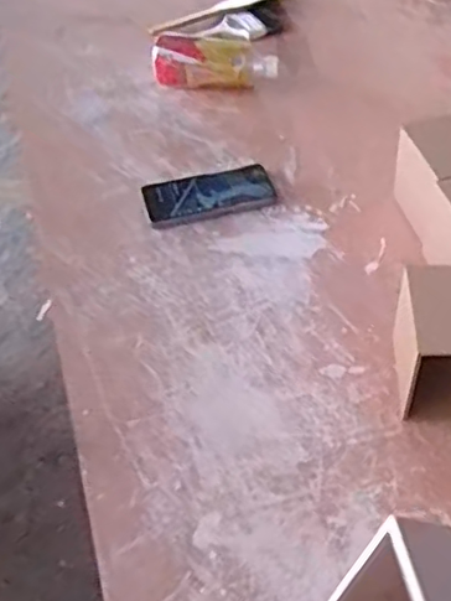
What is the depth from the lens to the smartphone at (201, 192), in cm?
90.6
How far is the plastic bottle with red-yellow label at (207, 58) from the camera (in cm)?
106.4
